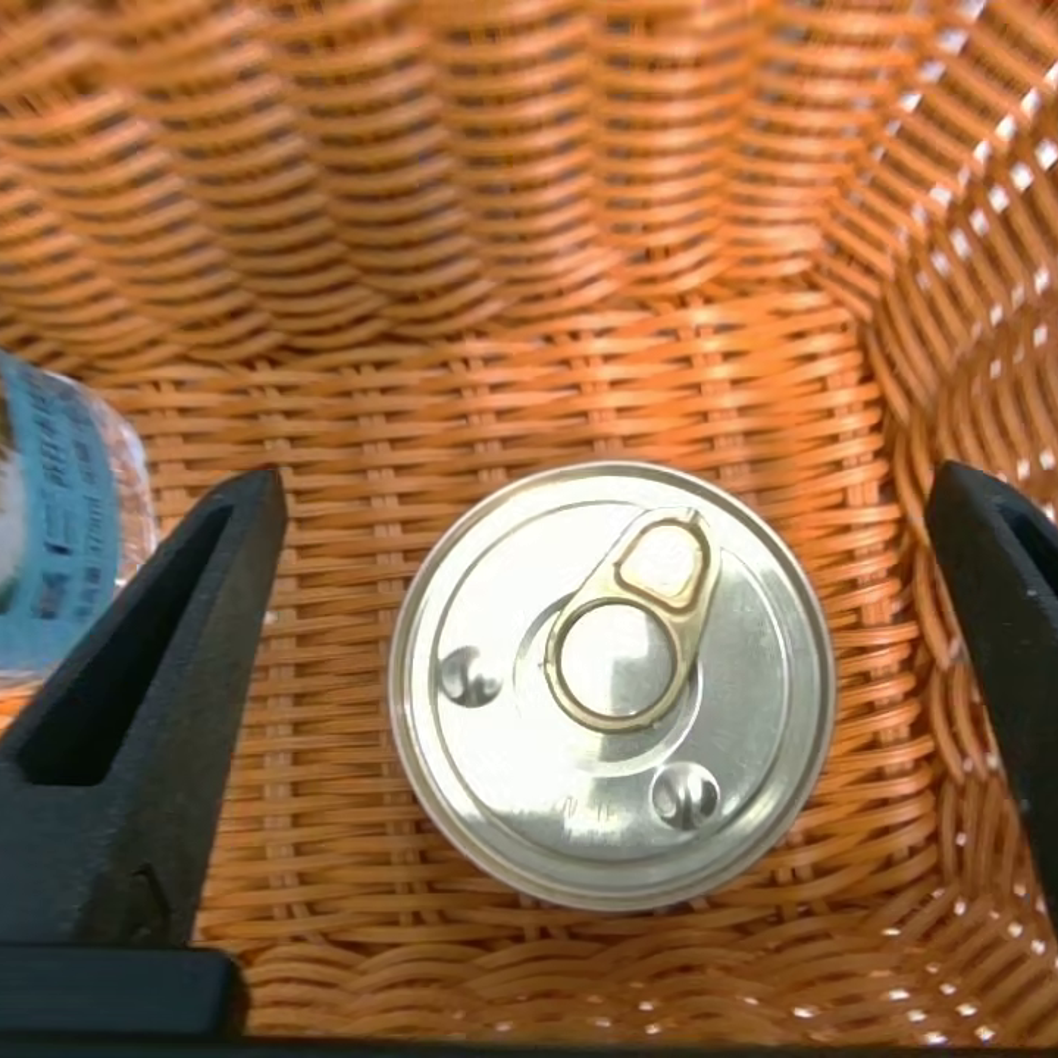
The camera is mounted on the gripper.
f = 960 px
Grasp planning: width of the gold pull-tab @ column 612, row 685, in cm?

about 2.0 cm

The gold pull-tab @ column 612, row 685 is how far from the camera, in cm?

about 14.5 cm

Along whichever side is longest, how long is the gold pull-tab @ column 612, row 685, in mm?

about 36 mm

